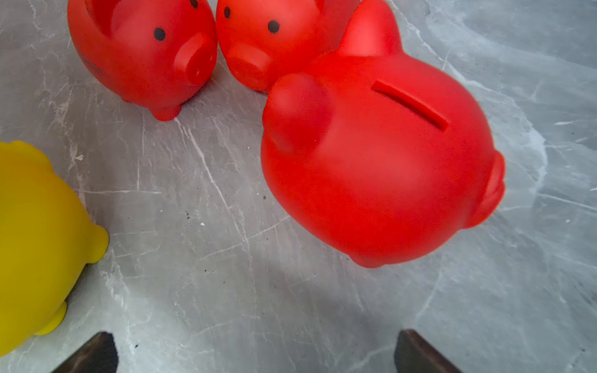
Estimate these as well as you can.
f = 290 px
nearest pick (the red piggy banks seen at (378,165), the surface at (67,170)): red piggy banks seen at (378,165)
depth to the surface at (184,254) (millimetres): 197
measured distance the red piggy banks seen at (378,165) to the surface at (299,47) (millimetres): 108
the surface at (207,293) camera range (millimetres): 186
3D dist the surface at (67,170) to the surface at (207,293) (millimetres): 169
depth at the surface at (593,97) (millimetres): 257
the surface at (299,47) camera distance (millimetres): 189
